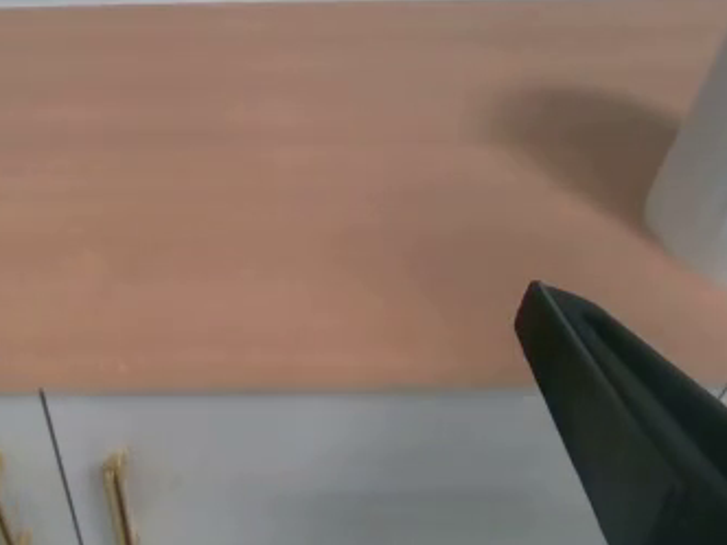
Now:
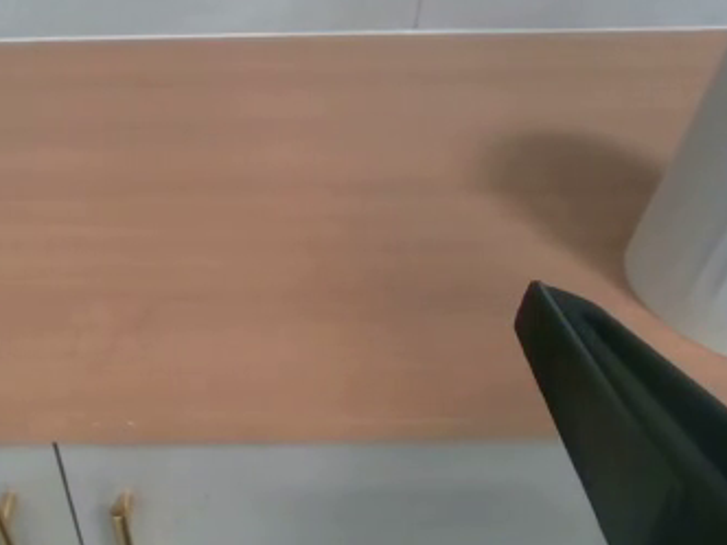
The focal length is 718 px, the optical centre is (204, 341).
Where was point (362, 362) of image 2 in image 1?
[368, 308]
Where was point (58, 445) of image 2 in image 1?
[44, 393]
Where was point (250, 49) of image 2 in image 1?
[250, 12]
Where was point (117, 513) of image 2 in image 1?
[108, 470]
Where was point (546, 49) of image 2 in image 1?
[555, 11]
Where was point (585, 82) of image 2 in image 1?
[597, 42]
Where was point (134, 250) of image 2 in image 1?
[128, 201]
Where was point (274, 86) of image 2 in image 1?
[275, 46]
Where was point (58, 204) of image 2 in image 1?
[49, 158]
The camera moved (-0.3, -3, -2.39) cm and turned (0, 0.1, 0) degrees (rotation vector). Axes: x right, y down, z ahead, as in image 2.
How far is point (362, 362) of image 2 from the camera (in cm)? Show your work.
Match in image 1: (368, 308)
Lens distortion: small
Without the rotation = (368, 308) rotated by (0, -0.1, 0) degrees = (367, 308)
Parallax in y = 308 - 362 = -54 px
Pixels from centre = 308 - 341 = -33 px
Depth = (focal length * move down - pixels from centre * move ahead) / parallax = (718 * (-3) - (-33) * (-2.39)) / (-54) = (-2154 - 78.87) / (-54) = -2232.87 / (-54) = 41.3 cm
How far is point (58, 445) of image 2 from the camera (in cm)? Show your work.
Match in image 1: (44, 393)
Lens distortion: small
Without the rotation = (44, 393) rotated by (0, -0.1, 0) degrees = (43, 393)
Parallax in y = 393 - 445 = -52 px
Pixels from centre = 393 - 341 = 52 px
Depth = (focal length * move down - pixels from centre * move ahead) / parallax = (718 * (-3) - 52 * (-2.39)) / (-52) = (-2154 - (-124.28)) / (-52) = -2029.72 / (-52) = 39.0 cm
